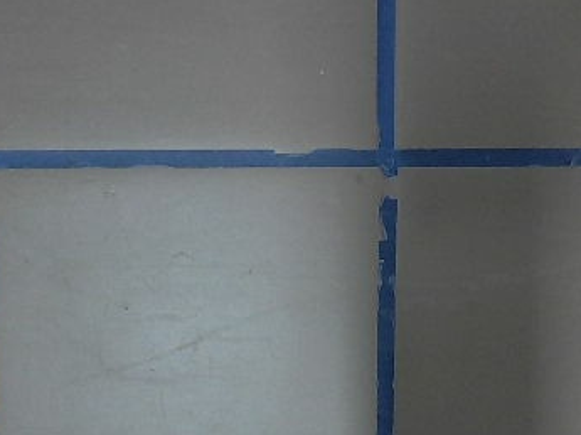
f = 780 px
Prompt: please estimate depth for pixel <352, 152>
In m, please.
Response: Roughly 0.441 m.

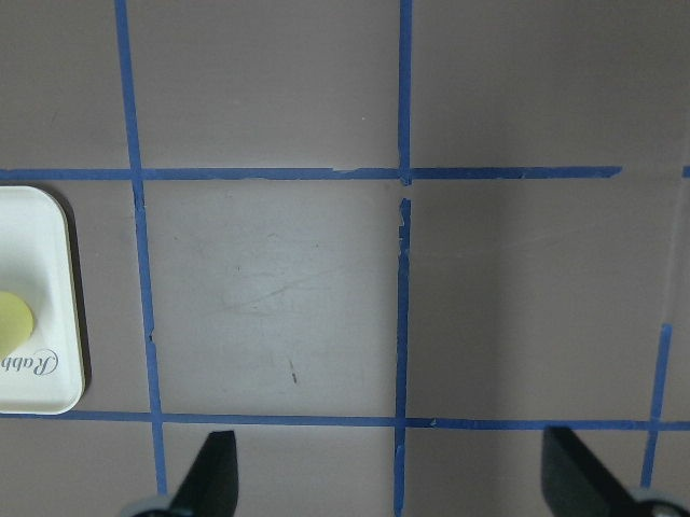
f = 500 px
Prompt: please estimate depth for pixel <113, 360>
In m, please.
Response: Roughly 0.490 m.

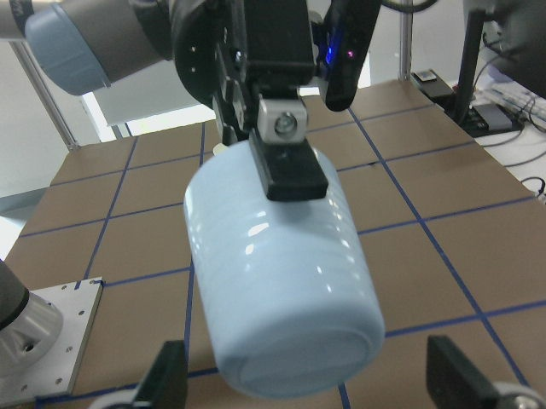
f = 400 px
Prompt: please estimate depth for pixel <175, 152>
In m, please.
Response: Roughly 1.244 m.

